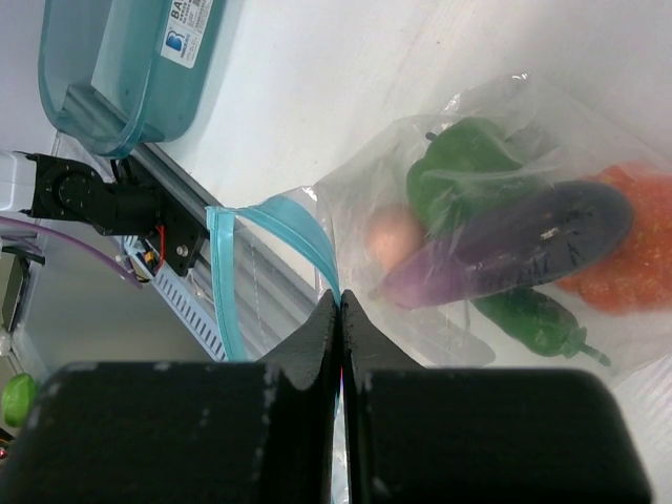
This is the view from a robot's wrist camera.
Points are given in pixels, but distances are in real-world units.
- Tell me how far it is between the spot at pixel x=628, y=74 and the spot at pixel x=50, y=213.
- About 0.497 m.
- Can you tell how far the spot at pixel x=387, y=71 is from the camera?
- About 0.343 m.
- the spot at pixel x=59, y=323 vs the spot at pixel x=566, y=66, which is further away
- The spot at pixel x=59, y=323.
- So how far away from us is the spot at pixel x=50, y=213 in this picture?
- About 0.404 m.
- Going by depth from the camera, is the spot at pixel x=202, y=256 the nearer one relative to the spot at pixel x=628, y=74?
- No.
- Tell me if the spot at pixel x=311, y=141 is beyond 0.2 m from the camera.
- Yes.
